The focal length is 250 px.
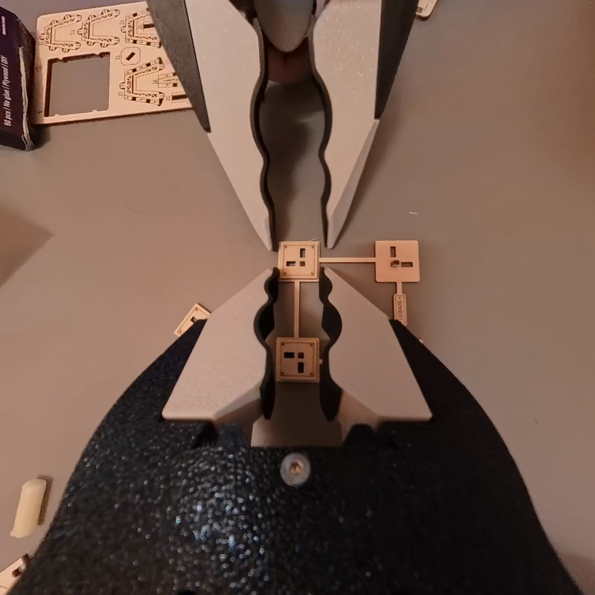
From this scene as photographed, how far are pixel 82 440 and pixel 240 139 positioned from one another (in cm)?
19.0

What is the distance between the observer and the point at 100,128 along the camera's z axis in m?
0.176

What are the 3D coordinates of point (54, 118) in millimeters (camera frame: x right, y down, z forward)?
(-171, -126, 176)

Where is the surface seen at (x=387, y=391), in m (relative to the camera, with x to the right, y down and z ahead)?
(0.025, 0.026, 0.070)

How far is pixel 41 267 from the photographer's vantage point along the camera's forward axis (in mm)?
165

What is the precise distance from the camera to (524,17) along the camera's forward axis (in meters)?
0.167

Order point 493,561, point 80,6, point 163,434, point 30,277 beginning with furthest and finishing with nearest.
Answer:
point 80,6
point 30,277
point 163,434
point 493,561

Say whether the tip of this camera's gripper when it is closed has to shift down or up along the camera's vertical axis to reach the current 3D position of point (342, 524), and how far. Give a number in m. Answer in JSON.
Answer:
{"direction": "down", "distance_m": 0.053}

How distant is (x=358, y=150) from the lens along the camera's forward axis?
114 mm

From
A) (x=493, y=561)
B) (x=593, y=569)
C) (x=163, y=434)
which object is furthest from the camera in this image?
(x=593, y=569)

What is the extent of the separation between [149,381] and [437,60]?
0.813 feet

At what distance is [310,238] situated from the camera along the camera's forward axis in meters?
0.158

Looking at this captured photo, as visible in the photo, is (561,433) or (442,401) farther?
(561,433)

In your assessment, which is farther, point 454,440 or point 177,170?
point 177,170

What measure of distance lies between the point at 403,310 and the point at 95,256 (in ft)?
0.651

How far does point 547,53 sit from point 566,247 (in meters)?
0.131

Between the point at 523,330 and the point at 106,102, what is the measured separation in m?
0.311

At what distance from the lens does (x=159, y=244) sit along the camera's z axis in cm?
16.3

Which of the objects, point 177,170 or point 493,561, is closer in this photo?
point 493,561

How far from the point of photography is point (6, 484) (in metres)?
0.148

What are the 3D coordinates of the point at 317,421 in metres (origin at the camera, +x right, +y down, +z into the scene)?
(0.011, 0.071, 0.143)

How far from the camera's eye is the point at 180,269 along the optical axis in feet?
0.525

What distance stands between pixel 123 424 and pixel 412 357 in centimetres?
8.3

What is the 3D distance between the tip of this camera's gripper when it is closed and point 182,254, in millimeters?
76

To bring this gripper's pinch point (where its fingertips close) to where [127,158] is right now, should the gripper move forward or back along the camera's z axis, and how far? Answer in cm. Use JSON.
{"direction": "forward", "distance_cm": 1.9}

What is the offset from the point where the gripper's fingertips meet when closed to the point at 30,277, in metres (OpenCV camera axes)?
(-0.176, 0.001, 0.012)

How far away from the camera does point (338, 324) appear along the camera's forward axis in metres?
0.096
